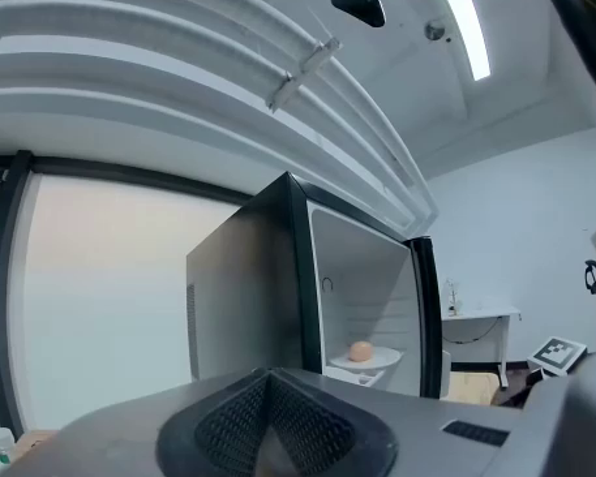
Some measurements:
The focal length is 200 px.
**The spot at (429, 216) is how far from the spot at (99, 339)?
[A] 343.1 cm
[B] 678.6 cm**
[A] 343.1 cm

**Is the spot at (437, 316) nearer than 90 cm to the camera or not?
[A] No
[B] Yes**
[B] Yes

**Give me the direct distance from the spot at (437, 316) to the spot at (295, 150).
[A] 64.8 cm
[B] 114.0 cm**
[B] 114.0 cm

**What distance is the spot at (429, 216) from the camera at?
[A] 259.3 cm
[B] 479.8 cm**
[A] 259.3 cm

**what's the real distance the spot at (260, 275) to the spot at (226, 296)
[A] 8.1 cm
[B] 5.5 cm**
[A] 8.1 cm

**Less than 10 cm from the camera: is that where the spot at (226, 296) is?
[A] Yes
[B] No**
[B] No

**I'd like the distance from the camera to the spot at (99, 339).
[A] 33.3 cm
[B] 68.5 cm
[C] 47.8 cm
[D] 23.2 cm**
[C] 47.8 cm

